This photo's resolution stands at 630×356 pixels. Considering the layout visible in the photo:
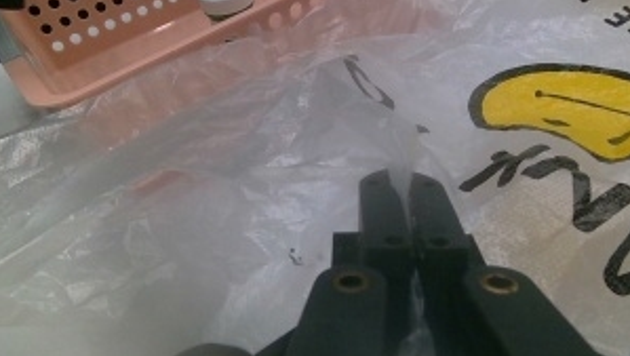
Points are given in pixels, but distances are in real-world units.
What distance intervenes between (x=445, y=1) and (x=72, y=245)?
0.260m

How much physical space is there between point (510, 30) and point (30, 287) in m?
0.301

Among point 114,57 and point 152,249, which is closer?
point 152,249

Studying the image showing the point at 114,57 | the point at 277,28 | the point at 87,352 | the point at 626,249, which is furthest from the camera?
the point at 114,57

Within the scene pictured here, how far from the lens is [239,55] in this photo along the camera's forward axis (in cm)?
26.3

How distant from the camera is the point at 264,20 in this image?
0.264 m

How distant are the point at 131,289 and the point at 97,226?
4.4 centimetres

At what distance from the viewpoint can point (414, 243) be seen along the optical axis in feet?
0.273

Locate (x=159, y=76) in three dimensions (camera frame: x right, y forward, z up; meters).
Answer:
(-0.079, 0.243, 0.052)

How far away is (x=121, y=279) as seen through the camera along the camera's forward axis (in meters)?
0.241

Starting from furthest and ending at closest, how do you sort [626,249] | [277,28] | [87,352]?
[277,28]
[87,352]
[626,249]

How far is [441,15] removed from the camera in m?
0.282

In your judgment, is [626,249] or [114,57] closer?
[626,249]

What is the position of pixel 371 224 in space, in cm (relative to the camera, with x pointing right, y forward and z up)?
(1.1, 8.9, -0.9)

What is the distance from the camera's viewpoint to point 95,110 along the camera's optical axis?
0.239m

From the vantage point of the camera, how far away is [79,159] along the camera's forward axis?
254 millimetres

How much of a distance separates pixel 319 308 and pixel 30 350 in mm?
223

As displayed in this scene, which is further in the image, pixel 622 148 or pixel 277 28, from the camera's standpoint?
pixel 277 28

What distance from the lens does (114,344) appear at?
0.221m

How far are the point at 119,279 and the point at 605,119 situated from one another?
256 millimetres

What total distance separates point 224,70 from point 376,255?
0.674 feet

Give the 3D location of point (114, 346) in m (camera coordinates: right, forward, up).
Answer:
(-0.092, 0.220, -0.078)

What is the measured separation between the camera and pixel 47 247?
0.257 m
